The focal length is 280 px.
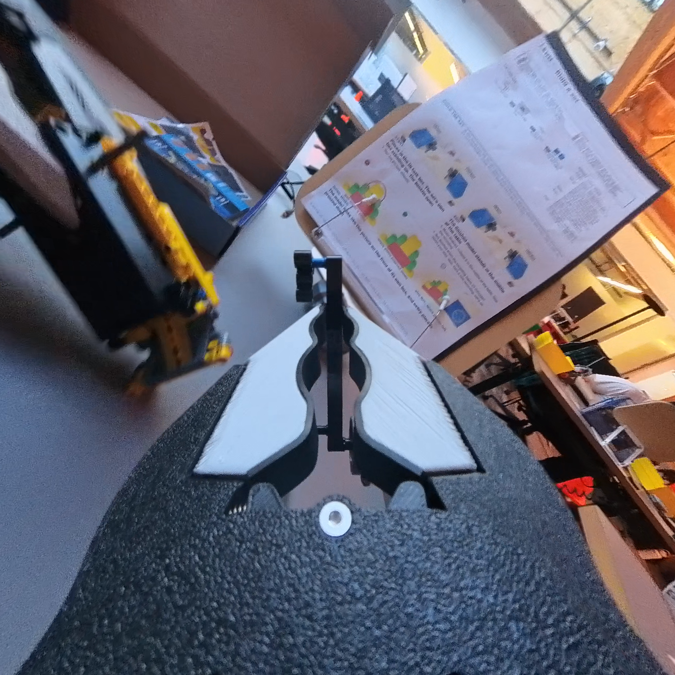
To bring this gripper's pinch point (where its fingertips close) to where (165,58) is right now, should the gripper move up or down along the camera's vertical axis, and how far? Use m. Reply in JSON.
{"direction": "up", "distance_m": 0.365}

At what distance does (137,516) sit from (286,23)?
1.943ft

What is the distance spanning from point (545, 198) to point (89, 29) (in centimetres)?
63.7

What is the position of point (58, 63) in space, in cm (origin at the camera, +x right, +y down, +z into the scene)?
(-16.4, -16.1, 16.6)

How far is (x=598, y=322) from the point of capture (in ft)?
15.013

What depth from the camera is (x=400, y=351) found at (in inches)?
4.02

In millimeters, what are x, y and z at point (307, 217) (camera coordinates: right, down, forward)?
(-41, -167, 394)

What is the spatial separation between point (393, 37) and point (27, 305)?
7039 millimetres

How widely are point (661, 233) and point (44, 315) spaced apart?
7.479 meters

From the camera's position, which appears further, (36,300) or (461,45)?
(461,45)

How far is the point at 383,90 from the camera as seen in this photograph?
7.389ft

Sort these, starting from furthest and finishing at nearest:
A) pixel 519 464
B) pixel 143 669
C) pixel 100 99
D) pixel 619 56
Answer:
pixel 619 56 > pixel 100 99 > pixel 519 464 > pixel 143 669

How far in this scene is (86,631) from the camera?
41 millimetres

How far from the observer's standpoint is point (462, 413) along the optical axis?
7.8 cm

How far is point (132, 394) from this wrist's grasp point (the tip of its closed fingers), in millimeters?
162

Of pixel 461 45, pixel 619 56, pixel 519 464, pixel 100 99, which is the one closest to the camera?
pixel 519 464

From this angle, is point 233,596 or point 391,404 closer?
point 233,596

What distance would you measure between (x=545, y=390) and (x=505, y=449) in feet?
6.638

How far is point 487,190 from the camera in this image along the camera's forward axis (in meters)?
0.374

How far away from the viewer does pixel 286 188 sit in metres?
0.566

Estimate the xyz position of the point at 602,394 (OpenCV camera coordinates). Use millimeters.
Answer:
(1734, 374, 1856)

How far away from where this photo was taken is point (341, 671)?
0.036 metres

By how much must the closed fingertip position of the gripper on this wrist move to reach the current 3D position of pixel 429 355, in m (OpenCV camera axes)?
(0.125, 0.039, 0.230)

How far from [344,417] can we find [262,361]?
258 millimetres

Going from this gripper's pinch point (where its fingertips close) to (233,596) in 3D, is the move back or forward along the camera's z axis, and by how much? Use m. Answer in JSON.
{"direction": "back", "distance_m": 0.110}

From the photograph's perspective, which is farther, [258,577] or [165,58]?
[165,58]

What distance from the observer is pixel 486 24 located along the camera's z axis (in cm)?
457.7
